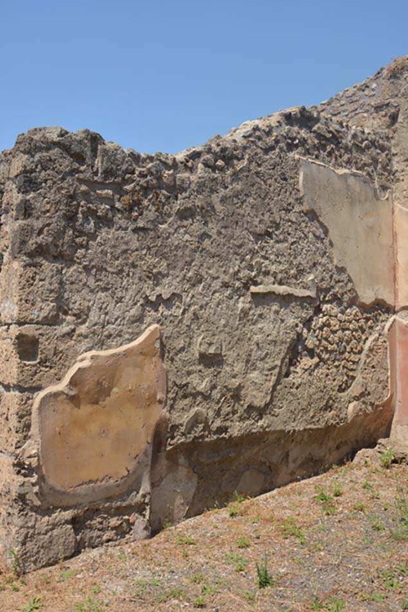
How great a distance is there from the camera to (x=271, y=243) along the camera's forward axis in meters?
4.60

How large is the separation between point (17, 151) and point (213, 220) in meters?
1.37

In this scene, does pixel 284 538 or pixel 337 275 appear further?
pixel 337 275

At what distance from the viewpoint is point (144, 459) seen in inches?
148

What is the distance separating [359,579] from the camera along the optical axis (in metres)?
3.10

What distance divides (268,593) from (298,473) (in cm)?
180

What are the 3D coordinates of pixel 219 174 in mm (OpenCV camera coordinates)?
(108, -911, 4310)

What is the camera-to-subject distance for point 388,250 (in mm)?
5671

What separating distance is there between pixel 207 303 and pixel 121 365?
0.79 metres

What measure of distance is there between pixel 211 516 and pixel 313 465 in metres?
1.17

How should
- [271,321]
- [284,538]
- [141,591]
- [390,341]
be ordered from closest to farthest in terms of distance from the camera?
[141,591], [284,538], [271,321], [390,341]

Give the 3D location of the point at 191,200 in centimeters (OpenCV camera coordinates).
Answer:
(-8, -70, 413)

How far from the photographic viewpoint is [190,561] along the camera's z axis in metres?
3.45

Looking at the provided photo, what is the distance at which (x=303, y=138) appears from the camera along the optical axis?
4.95 m

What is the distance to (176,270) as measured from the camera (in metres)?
4.01

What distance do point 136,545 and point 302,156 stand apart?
10.2 feet

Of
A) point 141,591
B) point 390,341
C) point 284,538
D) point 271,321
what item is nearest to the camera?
point 141,591

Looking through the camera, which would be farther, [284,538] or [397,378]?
[397,378]

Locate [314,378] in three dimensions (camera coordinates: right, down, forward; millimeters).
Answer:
(856, 563, 4821)

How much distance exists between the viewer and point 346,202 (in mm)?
5270

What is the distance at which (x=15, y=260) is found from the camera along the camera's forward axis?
3.42 meters

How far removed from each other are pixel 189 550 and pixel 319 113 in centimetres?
354

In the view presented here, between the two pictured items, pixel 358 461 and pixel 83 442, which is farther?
pixel 358 461
